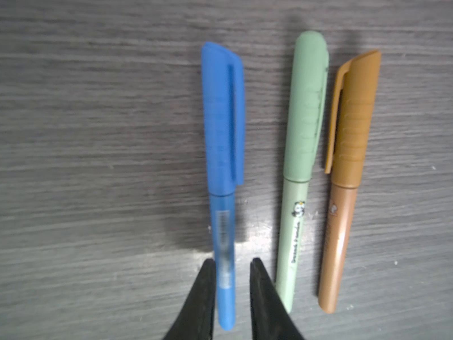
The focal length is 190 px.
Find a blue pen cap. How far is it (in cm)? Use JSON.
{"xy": [223, 89], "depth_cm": 7.2}
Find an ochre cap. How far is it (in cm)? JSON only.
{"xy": [357, 77], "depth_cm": 8.2}
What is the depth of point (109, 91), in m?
0.080
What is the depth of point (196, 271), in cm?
10.7
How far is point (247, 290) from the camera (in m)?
0.115
